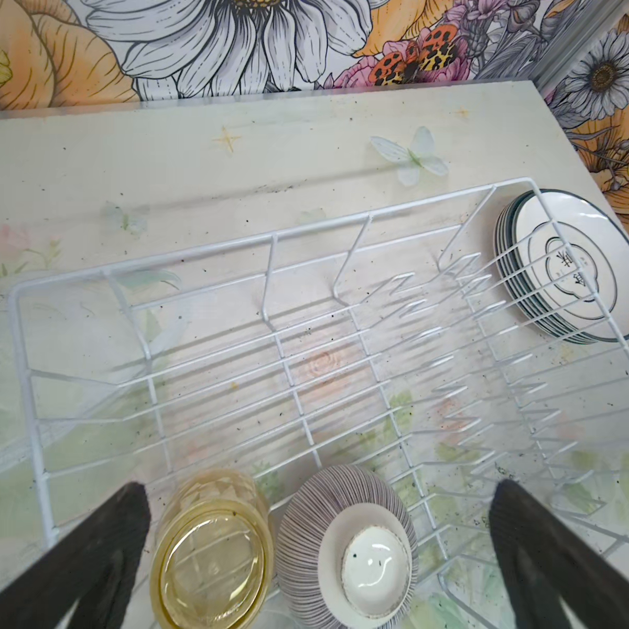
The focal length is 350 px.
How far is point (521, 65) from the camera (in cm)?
64.7
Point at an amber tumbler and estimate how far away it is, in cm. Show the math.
Location: (212, 549)
Edge pixels: (156, 549), (273, 549)
Size in pixels = 273 - 156 = 117 px
Real size: about 5.9 cm
Distance = focal length * real size / size in pixels = 350 * 5.9 / 117 = 17.6 cm
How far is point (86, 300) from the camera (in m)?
0.316
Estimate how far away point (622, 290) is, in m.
0.459
